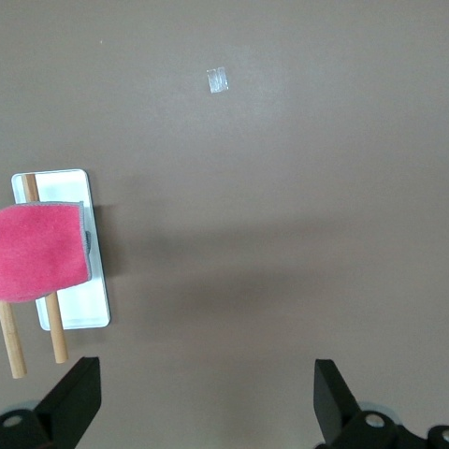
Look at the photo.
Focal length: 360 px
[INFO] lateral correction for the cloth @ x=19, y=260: left
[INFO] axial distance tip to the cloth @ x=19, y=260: 0.205 m
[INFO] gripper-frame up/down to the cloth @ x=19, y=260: up: 0.012 m
